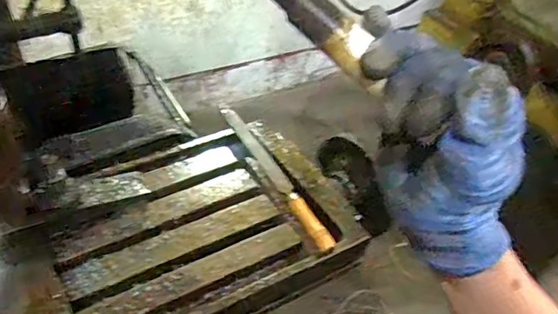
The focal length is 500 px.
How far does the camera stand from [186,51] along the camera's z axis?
186.9 centimetres

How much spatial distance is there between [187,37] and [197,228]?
139.5 centimetres

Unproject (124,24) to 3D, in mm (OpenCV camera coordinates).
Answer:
(-542, -463, 1709)

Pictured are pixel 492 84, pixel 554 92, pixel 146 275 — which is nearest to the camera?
pixel 492 84

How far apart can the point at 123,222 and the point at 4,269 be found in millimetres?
129

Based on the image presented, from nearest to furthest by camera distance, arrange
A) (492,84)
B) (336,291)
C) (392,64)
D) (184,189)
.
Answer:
(492,84), (392,64), (184,189), (336,291)

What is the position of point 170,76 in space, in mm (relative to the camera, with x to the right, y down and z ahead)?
(-424, -312, 1917)

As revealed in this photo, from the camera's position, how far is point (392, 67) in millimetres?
261

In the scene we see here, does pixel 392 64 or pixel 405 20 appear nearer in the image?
pixel 392 64

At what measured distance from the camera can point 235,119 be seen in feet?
2.32

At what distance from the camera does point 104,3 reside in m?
1.63

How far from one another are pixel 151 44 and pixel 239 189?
1.33 m

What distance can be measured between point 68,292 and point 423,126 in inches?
15.04

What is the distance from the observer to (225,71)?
79.59 inches

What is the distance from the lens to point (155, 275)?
51.4cm

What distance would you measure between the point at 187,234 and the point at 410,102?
0.36 metres

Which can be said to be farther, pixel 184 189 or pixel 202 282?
pixel 184 189

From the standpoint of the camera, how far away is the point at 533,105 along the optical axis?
3.797 feet

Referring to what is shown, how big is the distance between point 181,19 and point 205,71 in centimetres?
27.2

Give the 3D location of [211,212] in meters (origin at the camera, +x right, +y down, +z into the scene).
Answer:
(-0.081, 0.067, 0.592)

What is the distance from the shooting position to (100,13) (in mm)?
1643

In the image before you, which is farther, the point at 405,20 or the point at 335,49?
the point at 405,20

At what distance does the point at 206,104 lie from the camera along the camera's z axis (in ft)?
6.87
